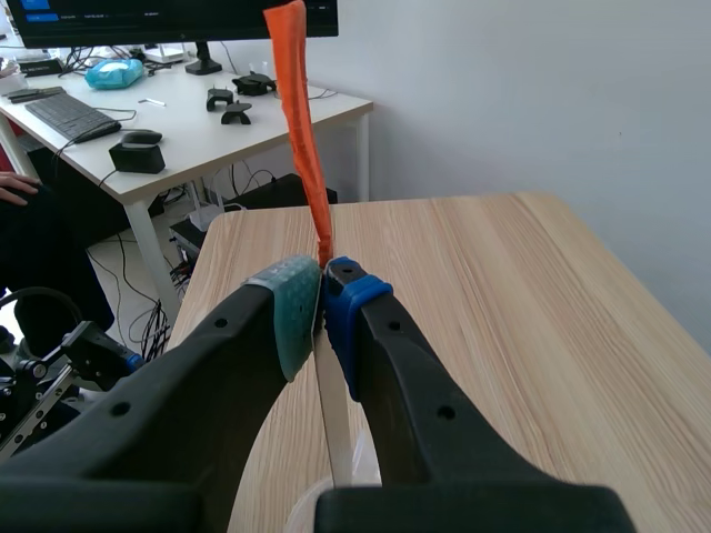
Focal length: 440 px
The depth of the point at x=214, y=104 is 119.2 cm.
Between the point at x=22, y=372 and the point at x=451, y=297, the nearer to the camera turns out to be the point at x=22, y=372.
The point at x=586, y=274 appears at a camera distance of 58.5 cm.
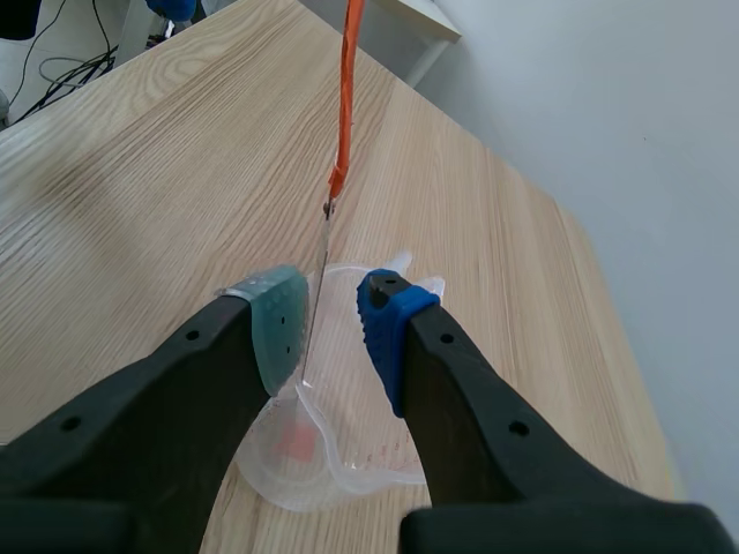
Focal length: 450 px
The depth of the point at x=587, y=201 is 92.8 cm.
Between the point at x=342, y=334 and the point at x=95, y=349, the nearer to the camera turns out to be the point at x=95, y=349.
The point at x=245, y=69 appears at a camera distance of 42.0 cm.
